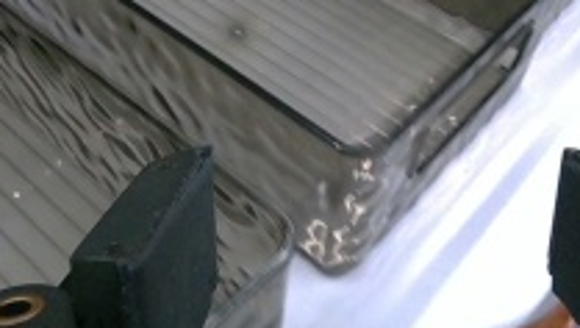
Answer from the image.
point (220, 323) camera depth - 13.9 cm.
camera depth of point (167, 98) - 23.2 cm.
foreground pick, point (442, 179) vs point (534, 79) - Point (442, 179).
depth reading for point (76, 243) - 23.5 cm.
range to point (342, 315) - 22.4 cm.
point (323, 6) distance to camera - 32.6 cm.
